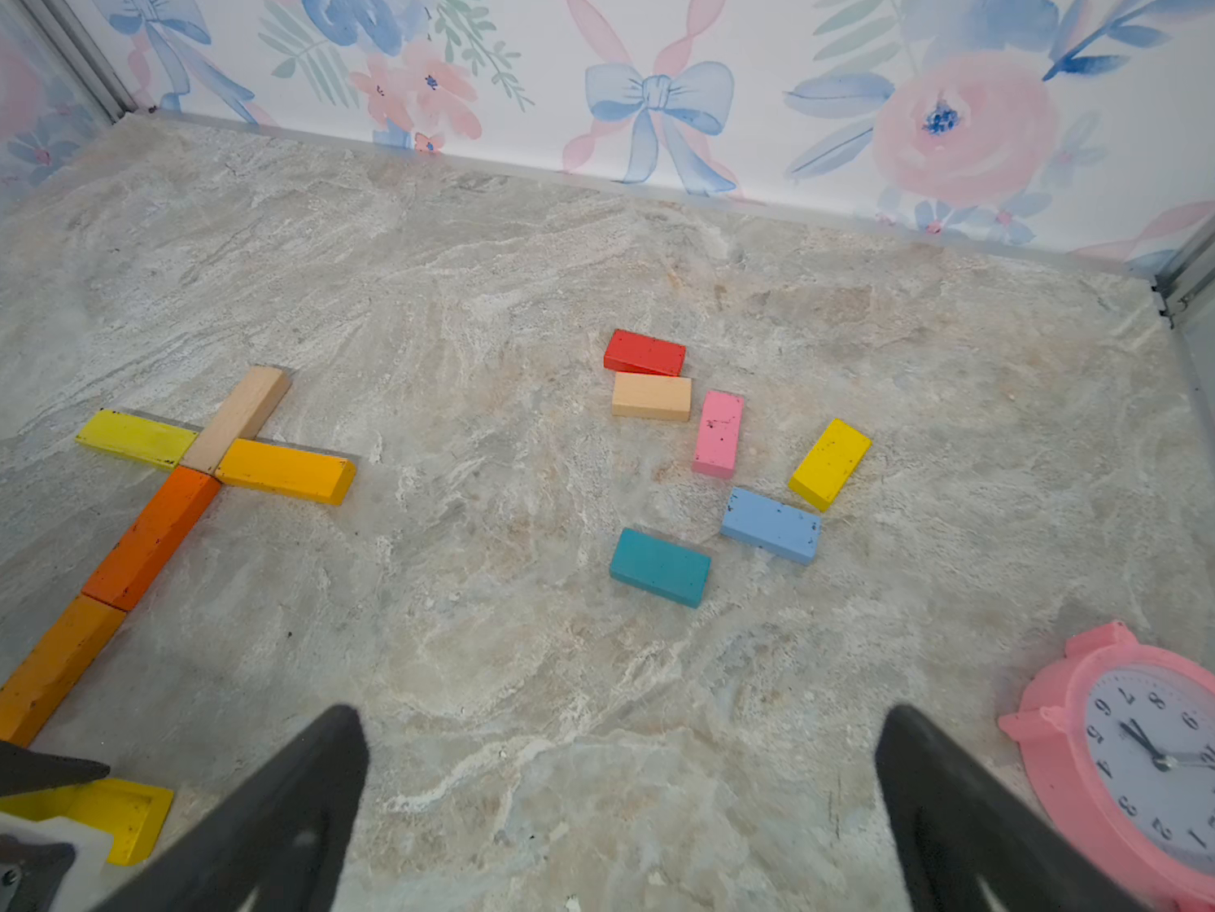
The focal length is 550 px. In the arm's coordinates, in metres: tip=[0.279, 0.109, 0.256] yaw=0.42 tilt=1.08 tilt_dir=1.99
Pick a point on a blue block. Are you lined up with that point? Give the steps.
Blue block: at (653, 563)
Spot straight below the gripper: (633, 807)
Error right in the picture ≈ 0.012 m
Error up in the picture ≈ 0.121 m
Picture right, in the arm's axes = (cos(yaw), sin(yaw)) = (cos(0.42), sin(0.42)) = (0.913, 0.408)
Picture up, in the arm's axes = (-sin(yaw), cos(yaw)) = (-0.408, 0.913)
Move = error right · picture right + error up · picture up = 0.012 · (0.913, 0.408) + 0.121 · (-0.408, 0.913) = (-0.038, 0.115) m
Goal = tip + move = (0.279, 0.109) + (-0.038, 0.115) = (0.241, 0.224) m
Distance to move = √((-0.038)² + 0.115²) = 0.121 m
Lined up (within 0.02 m)? 0.121 ≥ 0.02, so no
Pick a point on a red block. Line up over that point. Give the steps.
Red block: at (636, 353)
Spot straight below the gripper: (633, 807)
Error right in the picture ≈ 0.002 m
Error up in the picture ≈ 0.283 m
Picture right, in the arm's axes = (cos(yaw), sin(yaw)) = (cos(0.42), sin(0.42)) = (0.913, 0.408)
Picture up, in the arm's axes = (-sin(yaw), cos(yaw)) = (-0.408, 0.913)
Move = error right · picture right + error up · picture up = 0.002 · (0.913, 0.408) + 0.283 · (-0.408, 0.913) = (-0.114, 0.259) m
Goal = tip + move = (0.279, 0.109) + (-0.114, 0.259) = (0.165, 0.368) m
Distance to move = √((-0.114)² + 0.259²) = 0.283 m
Lined up before the move (within 0.02 m)? 0.283 ≥ 0.02, so no
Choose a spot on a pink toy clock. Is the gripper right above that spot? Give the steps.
Pink toy clock: at (1162, 774)
Spot straight below the gripper: (633, 807)
Error right in the picture ≈ 0.271 m
Error up in the picture ≈ 0.014 m
Picture right, in the arm's axes = (cos(yaw), sin(yaw)) = (cos(0.42), sin(0.42)) = (0.913, 0.408)
Picture up, in the arm's axes = (-sin(yaw), cos(yaw)) = (-0.408, 0.913)
Move = error right · picture right + error up · picture up = 0.271 · (0.913, 0.408) + 0.014 · (-0.408, 0.913) = (0.242, 0.123) m
Goal = tip + move = (0.279, 0.109) + (0.242, 0.123) = (0.521, 0.232) m
Distance to move = √(0.242² + 0.123²) = 0.271 m
Lined up (within 0.02 m)? 0.271 ≥ 0.02, so no
